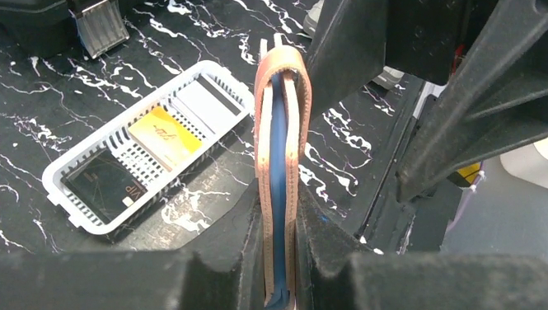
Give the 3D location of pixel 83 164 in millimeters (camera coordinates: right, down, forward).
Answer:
(-232, 11, 439)

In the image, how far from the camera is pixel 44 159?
45.1cm

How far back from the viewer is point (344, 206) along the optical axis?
0.524 metres

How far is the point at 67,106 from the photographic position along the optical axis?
1.595ft

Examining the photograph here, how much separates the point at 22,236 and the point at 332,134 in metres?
0.431

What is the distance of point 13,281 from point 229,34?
24.27 inches

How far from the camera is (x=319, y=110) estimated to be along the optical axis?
0.587 feet

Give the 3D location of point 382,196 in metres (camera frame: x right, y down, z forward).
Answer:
(0.169, 0.064, 0.548)

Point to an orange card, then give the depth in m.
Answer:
[161,131], 0.479 m

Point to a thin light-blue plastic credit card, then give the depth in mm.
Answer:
[277,149], 107 mm

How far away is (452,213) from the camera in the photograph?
1.852 ft

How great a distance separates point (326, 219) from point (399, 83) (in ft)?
2.033

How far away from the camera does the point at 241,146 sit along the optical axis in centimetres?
52.5

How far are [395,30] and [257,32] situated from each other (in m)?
0.470

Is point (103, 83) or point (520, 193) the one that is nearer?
point (103, 83)

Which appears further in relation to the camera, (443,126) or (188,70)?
(188,70)

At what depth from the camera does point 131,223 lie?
44.5cm

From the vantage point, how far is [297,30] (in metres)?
0.649

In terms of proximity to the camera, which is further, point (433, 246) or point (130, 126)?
point (433, 246)

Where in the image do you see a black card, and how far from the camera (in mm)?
(102, 182), 437 mm
